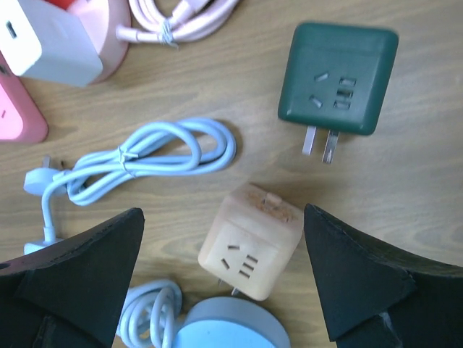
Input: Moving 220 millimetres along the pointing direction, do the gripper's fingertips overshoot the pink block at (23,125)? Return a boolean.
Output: True
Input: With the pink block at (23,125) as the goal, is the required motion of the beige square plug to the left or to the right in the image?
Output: Left
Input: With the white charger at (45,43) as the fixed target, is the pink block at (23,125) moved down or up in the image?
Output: Up
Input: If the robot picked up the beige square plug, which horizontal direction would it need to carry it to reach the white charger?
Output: Left
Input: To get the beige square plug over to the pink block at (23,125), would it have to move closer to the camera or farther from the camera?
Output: Farther
